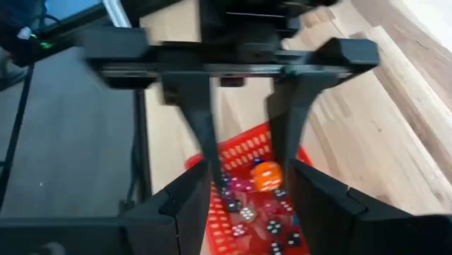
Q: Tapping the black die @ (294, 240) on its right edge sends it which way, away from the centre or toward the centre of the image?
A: toward the centre
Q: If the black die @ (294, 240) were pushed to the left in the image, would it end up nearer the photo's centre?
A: yes
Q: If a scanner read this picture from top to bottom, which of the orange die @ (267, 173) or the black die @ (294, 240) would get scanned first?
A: the orange die
